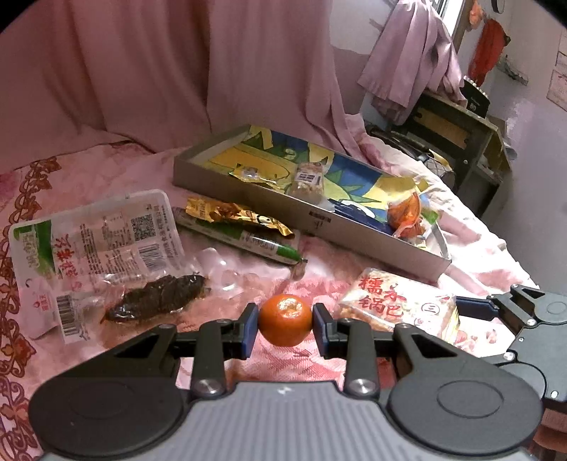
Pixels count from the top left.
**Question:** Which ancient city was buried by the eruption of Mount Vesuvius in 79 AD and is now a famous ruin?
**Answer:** Pompeii was buried by that eruption.

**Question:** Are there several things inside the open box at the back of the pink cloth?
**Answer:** Yes, there are several.

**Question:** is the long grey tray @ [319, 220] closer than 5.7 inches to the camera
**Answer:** no

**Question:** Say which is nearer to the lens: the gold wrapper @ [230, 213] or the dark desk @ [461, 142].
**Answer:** gold wrapper

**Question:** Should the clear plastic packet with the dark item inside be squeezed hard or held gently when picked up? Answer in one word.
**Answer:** Gently

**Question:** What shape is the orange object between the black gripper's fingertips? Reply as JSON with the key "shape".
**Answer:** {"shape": "round"}

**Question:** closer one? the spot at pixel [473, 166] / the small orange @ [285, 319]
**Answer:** small orange @ [285, 319]

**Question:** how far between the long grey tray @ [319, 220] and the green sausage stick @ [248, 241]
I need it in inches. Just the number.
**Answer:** 3.3

